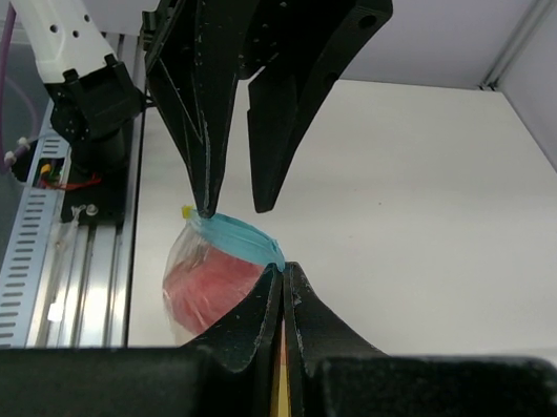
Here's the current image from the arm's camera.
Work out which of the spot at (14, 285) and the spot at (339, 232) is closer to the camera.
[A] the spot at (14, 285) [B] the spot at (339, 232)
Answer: A
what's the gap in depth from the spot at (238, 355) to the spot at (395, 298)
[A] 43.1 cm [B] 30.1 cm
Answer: A
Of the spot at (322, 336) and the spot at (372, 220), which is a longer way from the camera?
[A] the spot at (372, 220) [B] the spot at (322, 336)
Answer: A
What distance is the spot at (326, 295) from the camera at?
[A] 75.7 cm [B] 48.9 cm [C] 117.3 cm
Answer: B
